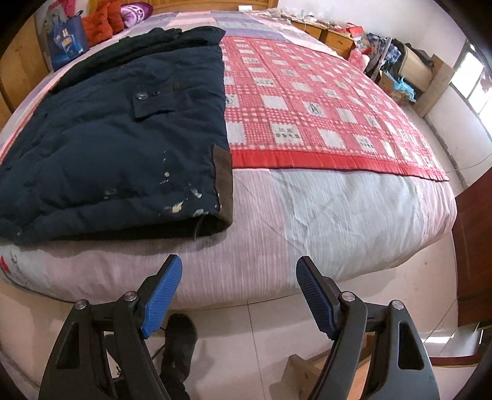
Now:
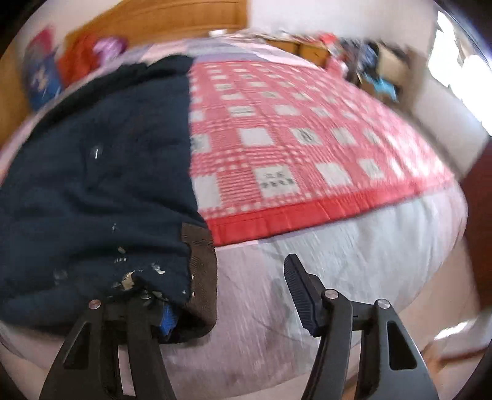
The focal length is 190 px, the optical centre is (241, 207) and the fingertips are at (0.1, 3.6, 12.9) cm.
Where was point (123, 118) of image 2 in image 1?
[165, 74]
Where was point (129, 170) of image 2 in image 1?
[175, 111]
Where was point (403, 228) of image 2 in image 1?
[385, 191]
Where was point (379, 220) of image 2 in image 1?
[364, 179]
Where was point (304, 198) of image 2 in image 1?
[305, 148]
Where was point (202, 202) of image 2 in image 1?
[230, 138]
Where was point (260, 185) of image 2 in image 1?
[275, 134]
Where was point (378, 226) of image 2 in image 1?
[362, 183]
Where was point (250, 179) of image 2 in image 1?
[268, 129]
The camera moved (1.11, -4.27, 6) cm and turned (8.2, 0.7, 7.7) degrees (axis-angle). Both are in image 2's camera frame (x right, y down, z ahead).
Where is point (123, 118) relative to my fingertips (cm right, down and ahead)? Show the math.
Same point in image 1: (165, 74)
Lens distortion: too large to triangulate
Depth by eye ≈ 20.6 cm
Right of the camera ≈ -16.5 cm
Down from the camera ≈ -12.4 cm
From the fingertips = (right, down, depth) - fingertips = (-16.5, -12.4, 20.6) - (0.1, 3.6, 12.9) = (-16.6, -16.0, 7.7) cm
Would closing now pinch that exact spot? no
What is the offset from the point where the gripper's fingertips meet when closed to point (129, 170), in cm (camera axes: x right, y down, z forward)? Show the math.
Same point in image 1: (175, 111)
Lens distortion: too large to triangulate
Depth by eye ≈ 14.8 cm
Right of the camera ≈ -10.2 cm
Down from the camera ≈ -3.3 cm
From the fingertips = (right, down, depth) - fingertips = (-10.2, -3.3, 14.8) - (0.1, 3.6, 12.9) = (-10.3, -6.9, 1.9) cm
Would closing now pinch that exact spot? no
